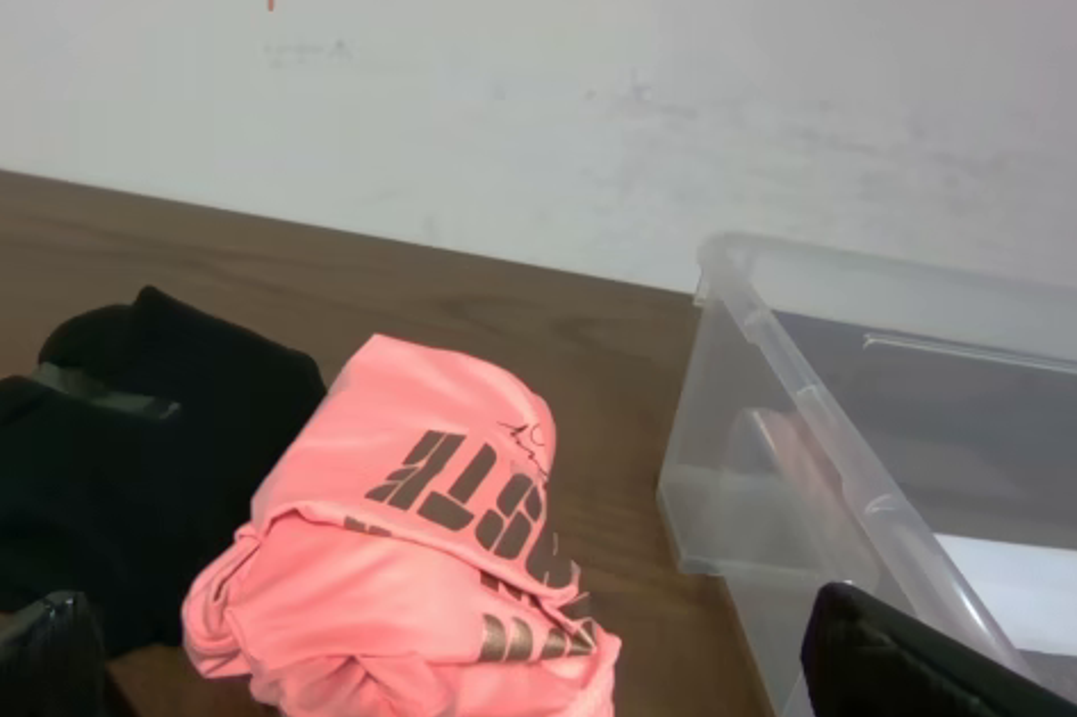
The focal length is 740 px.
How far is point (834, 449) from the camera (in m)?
0.20
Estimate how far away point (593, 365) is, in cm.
49.0
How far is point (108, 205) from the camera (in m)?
0.58
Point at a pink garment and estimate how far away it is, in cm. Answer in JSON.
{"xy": [422, 558], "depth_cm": 26.0}
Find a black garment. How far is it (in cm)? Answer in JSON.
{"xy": [78, 467], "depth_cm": 26.9}
